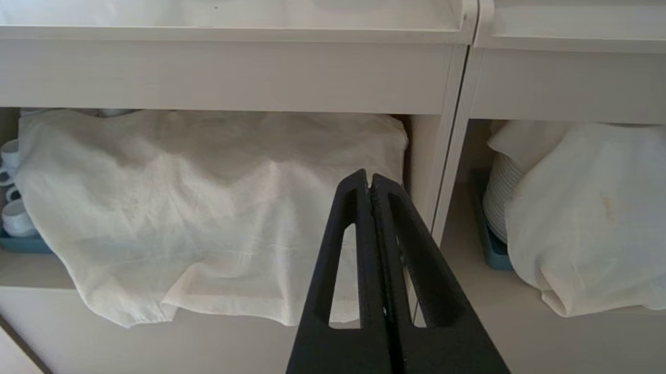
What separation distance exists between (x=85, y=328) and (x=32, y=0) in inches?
25.18

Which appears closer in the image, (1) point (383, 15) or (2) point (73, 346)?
(1) point (383, 15)

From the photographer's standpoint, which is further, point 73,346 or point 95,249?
point 73,346

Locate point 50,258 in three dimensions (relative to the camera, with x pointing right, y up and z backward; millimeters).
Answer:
(-547, -138, -894)

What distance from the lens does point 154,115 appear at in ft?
2.796

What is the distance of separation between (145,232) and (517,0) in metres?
0.692

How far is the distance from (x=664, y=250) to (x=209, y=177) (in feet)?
2.522

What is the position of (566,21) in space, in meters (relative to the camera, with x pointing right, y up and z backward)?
(0.254, 0.180, -0.513)

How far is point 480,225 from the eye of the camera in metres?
0.938

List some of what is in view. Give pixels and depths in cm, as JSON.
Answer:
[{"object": "cloth-draped shelves", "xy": [207, 210], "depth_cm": 80.6}]

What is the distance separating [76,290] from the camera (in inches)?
32.66

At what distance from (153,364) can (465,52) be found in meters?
0.910

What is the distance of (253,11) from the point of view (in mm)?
536

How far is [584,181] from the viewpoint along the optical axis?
0.731 meters

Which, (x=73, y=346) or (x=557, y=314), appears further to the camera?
(x=73, y=346)

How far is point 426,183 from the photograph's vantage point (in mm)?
661

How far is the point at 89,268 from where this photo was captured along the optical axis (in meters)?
0.834

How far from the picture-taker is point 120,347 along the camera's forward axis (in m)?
0.968
